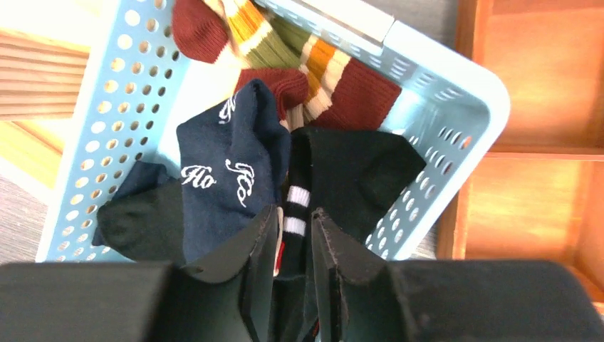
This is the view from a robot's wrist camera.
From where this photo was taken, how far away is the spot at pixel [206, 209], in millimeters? Approximately 186 millimeters.
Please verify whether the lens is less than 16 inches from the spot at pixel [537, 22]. Yep
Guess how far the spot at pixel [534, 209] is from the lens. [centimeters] Approximately 20.9 centimeters.
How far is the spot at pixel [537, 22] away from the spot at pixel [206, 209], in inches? The distance is about 9.1 inches.
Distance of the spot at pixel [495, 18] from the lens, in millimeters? Approximately 191 millimeters.
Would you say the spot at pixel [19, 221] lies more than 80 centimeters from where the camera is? Nope
